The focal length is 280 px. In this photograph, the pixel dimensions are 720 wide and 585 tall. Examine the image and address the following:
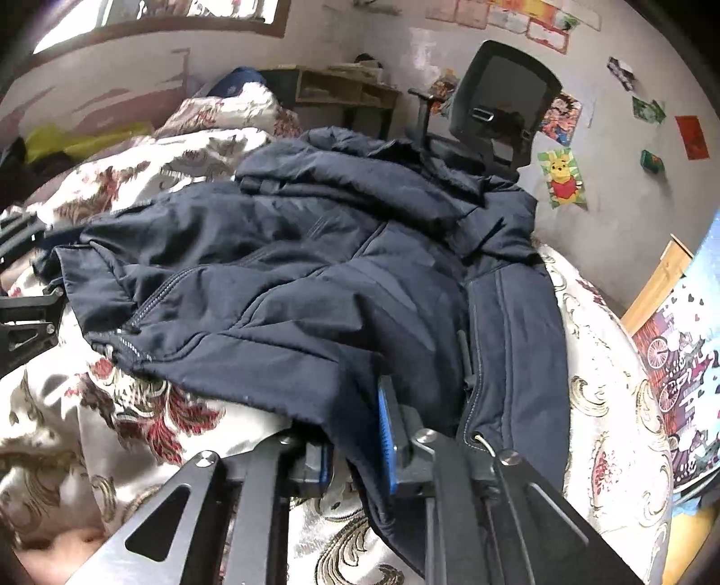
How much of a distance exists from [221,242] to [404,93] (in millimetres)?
1917

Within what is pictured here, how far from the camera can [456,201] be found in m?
0.329

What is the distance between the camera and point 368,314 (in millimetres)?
160

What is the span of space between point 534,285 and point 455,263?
9.8 cm

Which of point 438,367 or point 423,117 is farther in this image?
point 423,117

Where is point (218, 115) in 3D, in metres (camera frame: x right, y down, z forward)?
(-0.360, -0.528, 0.528)

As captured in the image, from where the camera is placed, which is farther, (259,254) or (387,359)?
(259,254)

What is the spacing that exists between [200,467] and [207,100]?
867 millimetres

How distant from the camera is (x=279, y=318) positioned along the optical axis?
136 mm

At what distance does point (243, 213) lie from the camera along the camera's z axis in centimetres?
24.3

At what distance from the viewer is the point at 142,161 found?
0.295m

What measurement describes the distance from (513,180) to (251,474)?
119.5cm

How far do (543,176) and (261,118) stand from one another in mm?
1675

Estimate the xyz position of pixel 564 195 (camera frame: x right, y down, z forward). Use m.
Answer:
(1.362, -0.772, 1.286)

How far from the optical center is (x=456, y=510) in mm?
49

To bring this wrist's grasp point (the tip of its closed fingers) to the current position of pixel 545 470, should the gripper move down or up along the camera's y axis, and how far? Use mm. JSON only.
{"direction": "down", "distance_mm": 69}

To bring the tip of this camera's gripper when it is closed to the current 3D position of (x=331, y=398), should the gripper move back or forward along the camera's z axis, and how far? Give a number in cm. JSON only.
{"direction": "back", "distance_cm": 3.7}

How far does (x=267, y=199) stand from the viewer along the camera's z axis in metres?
0.297

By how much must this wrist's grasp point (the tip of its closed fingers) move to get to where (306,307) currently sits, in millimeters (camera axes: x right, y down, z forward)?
(-26, -40, 15)

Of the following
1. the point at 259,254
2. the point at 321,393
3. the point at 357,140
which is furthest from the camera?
the point at 357,140

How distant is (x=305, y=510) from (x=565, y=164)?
6.614 ft

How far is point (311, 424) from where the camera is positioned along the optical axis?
0.090 metres

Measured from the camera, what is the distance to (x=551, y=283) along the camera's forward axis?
271 mm

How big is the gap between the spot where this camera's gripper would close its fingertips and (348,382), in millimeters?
28

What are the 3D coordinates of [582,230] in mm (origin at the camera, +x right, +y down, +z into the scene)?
(1540, -566, 1328)

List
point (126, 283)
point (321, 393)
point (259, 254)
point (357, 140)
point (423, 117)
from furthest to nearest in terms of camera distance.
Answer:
point (423, 117) → point (357, 140) → point (259, 254) → point (126, 283) → point (321, 393)

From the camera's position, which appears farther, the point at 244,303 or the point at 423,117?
the point at 423,117
